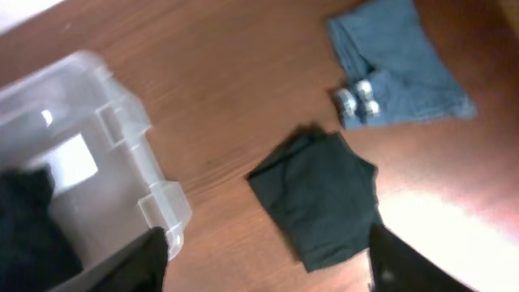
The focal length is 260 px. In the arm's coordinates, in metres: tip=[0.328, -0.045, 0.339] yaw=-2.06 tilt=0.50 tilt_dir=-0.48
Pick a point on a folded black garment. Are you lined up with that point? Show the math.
Folded black garment: at (319, 199)
Spot straight below the gripper: (259, 180)
Offset right in the picture ≈ 0.095 m
Offset up in the picture ≈ -0.027 m
Picture right, in the arm's axes = (cos(yaw), sin(yaw)) = (cos(-2.06), sin(-2.06)) = (-0.470, -0.883)
Picture up, in the arm's axes = (-sin(yaw), cos(yaw)) = (0.883, -0.470)
Move = offset right × picture right + offset up × picture up = 0.095 × (-0.470, -0.883) + (-0.027) × (0.883, -0.470) = (-0.068, -0.071) m
New position = tip + move = (0.328, -0.045) + (-0.068, -0.071) = (0.260, -0.116) m
Length of the move = √((-0.068)² + (-0.071)²) = 0.098 m
Lined up (within 0.02 m)? 0.098 ≥ 0.02, so no
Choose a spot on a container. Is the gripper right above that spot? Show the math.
Container: at (122, 122)
Spot straight below the gripper: (259, 180)
Offset right in the picture ≈ -0.172 m
Offset up in the picture ≈ 0.079 m
Picture right, in the arm's axes = (cos(yaw), sin(yaw)) = (cos(-2.06), sin(-2.06)) = (-0.470, -0.883)
Picture up, in the arm's axes = (-sin(yaw), cos(yaw)) = (0.883, -0.470)
Move = offset right × picture right + offset up × picture up = -0.172 × (-0.470, -0.883) + 0.079 × (0.883, -0.470) = (0.151, 0.115) m
New position = tip + move = (0.328, -0.045) + (0.151, 0.115) = (0.479, 0.070) m
Length of the move = √(0.151² + 0.115²) = 0.190 m
Lined up (within 0.02 m)? 0.190 ≥ 0.02, so no
